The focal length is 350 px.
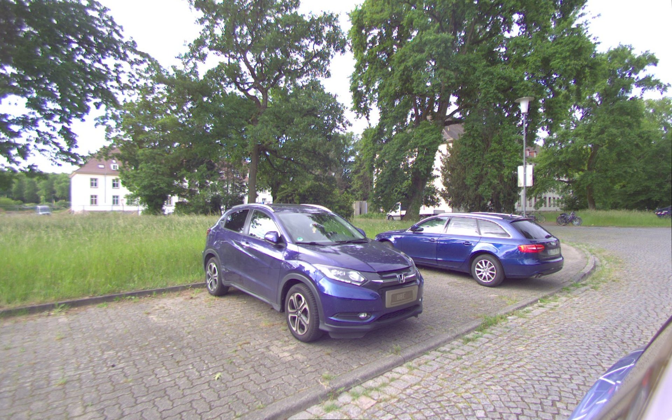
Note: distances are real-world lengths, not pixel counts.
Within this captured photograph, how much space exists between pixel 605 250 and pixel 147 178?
43480mm

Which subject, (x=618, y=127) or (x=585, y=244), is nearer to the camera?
(x=585, y=244)

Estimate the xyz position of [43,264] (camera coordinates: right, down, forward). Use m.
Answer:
(-4.92, 0.96, 5.92)

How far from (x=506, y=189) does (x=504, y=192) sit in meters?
0.52

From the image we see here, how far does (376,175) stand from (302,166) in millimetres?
5854

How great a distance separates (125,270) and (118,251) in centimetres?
72

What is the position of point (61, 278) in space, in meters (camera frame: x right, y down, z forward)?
(-4.51, 1.16, 5.80)

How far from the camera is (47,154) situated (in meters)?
23.6

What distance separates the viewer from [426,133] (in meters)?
22.4

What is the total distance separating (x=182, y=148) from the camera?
2220 cm

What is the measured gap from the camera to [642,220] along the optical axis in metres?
29.1

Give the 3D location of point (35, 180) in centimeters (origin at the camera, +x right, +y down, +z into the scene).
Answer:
(-2025, -169, 2379)

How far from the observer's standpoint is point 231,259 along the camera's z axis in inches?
216

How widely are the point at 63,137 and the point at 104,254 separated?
2052 centimetres

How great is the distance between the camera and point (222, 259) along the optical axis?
224 inches

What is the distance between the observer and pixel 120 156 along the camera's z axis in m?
45.9

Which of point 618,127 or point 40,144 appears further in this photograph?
point 618,127

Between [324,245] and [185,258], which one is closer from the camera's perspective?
[324,245]

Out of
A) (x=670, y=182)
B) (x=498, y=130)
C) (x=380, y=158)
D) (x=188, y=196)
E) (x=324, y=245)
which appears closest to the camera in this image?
(x=324, y=245)

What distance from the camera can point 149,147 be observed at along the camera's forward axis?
49.2 meters

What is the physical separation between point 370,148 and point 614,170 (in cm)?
3419

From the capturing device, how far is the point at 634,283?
723 cm

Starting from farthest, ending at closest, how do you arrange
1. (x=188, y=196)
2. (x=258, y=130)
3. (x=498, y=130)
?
(x=188, y=196) → (x=498, y=130) → (x=258, y=130)
